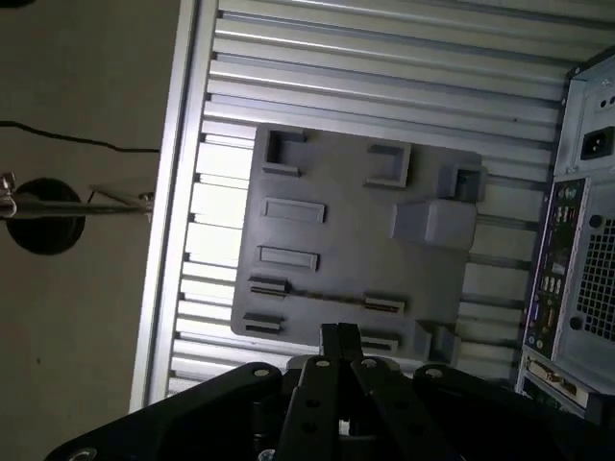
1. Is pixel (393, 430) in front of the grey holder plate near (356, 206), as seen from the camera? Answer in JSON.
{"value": true}
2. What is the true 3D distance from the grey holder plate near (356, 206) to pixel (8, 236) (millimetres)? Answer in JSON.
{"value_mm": 1253}
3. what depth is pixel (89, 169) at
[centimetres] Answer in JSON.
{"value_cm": 116.0}
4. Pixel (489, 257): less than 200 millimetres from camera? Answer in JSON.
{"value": false}
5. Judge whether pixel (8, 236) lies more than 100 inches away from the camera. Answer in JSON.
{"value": false}
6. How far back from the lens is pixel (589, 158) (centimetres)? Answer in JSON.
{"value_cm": 32.9}
